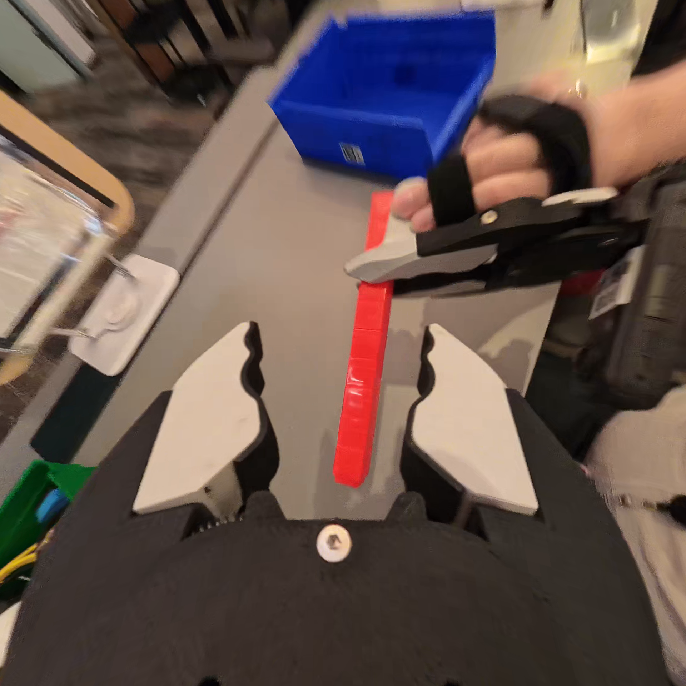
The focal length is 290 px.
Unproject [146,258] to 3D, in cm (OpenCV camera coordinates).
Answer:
(-39.9, -17.1, 58.5)

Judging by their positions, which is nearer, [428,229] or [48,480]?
[428,229]

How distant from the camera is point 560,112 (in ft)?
0.474

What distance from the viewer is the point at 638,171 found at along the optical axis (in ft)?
0.500

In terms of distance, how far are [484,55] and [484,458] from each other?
2.029 feet

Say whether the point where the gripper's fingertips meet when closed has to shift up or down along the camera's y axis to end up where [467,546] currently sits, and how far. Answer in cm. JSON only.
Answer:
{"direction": "down", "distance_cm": 4.3}

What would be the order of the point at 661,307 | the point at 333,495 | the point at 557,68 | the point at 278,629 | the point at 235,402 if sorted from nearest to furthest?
the point at 278,629 → the point at 235,402 → the point at 661,307 → the point at 333,495 → the point at 557,68

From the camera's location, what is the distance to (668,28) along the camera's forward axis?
1.158 metres

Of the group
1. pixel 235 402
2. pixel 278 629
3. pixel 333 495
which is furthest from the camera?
pixel 333 495

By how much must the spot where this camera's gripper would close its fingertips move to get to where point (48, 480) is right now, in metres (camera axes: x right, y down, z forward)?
(-0.387, 0.189, 0.236)

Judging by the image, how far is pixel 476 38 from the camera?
1.396 feet

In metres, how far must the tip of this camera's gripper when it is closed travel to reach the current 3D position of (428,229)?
0.085

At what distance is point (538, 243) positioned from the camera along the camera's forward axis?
0.147 m

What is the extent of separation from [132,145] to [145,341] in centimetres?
257.1

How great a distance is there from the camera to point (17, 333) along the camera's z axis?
0.377 m

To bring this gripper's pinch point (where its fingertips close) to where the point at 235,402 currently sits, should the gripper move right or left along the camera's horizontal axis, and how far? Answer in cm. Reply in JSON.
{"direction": "left", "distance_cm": 3.0}

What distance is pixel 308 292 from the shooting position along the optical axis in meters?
0.457

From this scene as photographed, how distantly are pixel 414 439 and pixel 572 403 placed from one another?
1.569ft

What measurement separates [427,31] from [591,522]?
0.658m

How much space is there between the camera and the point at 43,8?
250.5 cm

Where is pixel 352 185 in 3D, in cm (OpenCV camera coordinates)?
(1.6, -27.5, 50.4)

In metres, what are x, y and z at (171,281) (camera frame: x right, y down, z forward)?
(-0.324, -0.117, 0.543)

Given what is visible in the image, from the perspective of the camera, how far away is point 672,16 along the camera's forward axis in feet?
3.707

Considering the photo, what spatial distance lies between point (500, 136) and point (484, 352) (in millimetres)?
249

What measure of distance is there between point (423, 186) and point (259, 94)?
28.99 inches

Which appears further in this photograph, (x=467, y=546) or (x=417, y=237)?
(x=417, y=237)

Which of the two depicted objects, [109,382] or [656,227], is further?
[109,382]
